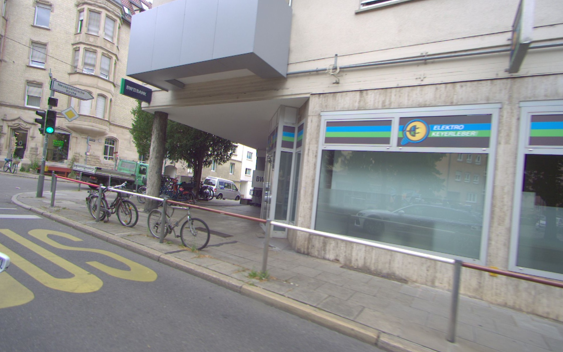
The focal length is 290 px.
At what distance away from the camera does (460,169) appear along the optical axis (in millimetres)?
5505

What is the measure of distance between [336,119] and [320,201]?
5.83ft

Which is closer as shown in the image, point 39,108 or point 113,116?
point 39,108

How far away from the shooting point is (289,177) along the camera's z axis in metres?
7.61

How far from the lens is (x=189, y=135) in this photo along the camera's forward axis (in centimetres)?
1414

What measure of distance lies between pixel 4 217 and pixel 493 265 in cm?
1035

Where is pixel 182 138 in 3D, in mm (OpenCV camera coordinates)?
(-4710, -1714, 13999)

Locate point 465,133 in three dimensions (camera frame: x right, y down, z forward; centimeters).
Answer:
(322, -71, 510)

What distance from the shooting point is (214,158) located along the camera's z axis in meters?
16.8

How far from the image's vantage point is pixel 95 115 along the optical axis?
25.7 metres

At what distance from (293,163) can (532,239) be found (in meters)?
4.95

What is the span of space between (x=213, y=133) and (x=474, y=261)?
10.9 m

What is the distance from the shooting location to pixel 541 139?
455cm

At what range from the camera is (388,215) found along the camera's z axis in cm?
574

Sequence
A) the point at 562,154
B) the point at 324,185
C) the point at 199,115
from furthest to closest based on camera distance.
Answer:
the point at 199,115 > the point at 324,185 > the point at 562,154

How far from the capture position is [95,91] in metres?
25.7

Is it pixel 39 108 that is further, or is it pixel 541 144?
pixel 39 108

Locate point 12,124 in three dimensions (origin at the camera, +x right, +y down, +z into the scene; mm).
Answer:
(-22329, -4070, 24380)

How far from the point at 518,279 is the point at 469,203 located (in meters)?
1.40

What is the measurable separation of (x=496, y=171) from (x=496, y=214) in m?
0.70

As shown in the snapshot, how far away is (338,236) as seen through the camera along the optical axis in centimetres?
609

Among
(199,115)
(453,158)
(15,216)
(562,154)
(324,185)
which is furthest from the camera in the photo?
(199,115)

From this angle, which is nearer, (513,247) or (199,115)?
(513,247)
